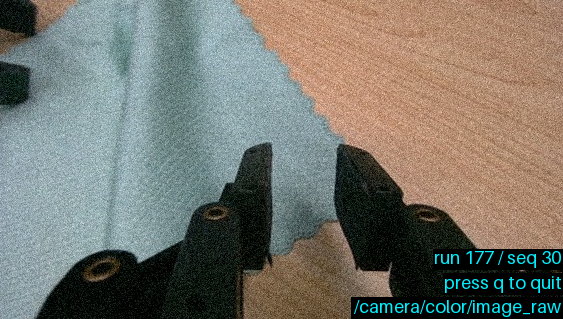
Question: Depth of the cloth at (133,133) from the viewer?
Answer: About 0.136 m

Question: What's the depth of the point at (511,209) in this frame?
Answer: About 0.123 m

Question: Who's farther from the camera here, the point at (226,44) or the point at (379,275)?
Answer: The point at (226,44)

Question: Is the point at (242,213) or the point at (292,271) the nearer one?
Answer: The point at (242,213)

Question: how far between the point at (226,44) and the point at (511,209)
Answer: About 0.171 m

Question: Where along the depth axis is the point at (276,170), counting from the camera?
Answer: About 0.135 m

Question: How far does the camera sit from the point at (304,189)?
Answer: About 0.130 m

